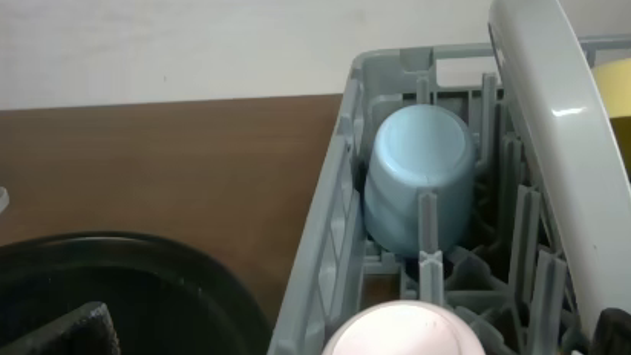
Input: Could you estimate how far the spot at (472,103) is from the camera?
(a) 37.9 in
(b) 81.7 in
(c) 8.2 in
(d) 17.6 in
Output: d
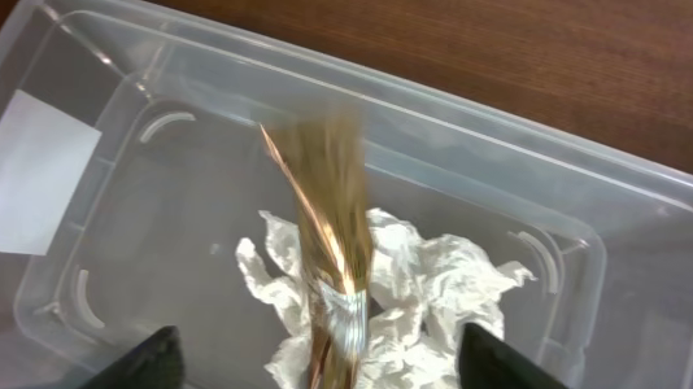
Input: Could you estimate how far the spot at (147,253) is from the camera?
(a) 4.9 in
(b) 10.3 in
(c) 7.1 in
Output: b
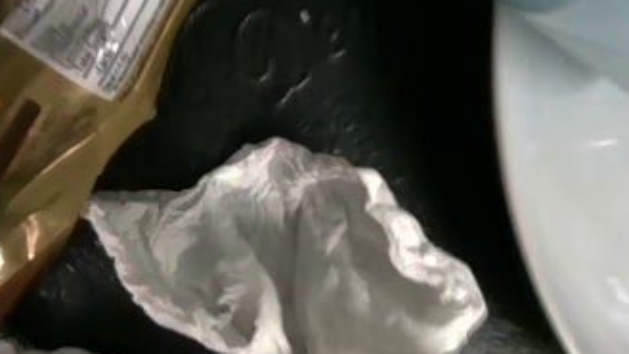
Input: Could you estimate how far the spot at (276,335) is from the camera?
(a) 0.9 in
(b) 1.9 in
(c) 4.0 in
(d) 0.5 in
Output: c
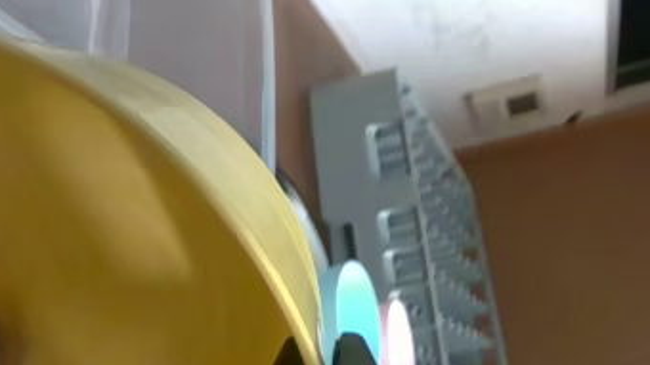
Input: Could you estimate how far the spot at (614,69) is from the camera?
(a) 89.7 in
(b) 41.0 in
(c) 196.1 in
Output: b
